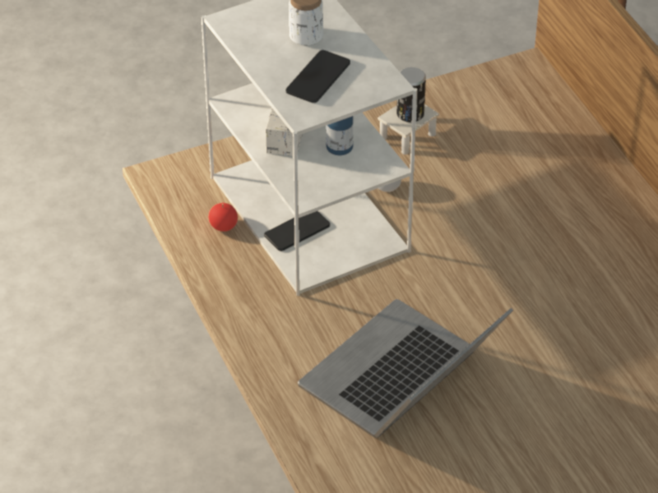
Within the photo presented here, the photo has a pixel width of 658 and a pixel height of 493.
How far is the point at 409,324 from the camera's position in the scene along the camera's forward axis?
4.32 meters

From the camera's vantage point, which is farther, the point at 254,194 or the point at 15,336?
the point at 15,336

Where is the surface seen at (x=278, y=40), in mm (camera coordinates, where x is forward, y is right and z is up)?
(4268, -108, 440)

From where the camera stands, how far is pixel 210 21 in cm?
431.4

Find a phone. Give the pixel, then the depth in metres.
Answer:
(317, 76), 4.171 metres

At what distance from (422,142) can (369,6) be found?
1.88 m

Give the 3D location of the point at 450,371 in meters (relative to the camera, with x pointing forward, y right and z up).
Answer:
(4.209, 0.256, -0.264)

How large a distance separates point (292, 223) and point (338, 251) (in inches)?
5.21

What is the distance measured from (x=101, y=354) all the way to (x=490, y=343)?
152.3 centimetres

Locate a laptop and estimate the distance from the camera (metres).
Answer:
(388, 366), 4.229 metres

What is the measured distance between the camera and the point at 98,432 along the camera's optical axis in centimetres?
527.0

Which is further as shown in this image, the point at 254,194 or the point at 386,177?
the point at 254,194

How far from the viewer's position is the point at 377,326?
14.149 feet

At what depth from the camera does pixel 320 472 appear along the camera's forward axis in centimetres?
404.6

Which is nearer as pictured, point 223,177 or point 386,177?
point 386,177

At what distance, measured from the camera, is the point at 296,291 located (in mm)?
4385

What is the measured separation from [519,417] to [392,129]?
2.865 ft

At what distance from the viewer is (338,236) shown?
451.1 cm

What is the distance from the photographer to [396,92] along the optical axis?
13.608ft
